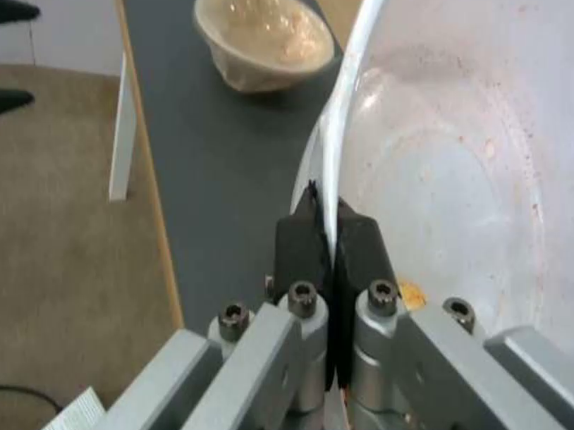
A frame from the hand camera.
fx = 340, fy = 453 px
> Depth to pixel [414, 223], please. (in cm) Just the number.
19.0
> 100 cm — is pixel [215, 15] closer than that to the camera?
yes
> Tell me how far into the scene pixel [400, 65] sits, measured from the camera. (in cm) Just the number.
16.9
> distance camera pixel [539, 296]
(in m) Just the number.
0.195
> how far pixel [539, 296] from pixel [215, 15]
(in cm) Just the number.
44.3
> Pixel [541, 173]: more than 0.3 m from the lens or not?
no
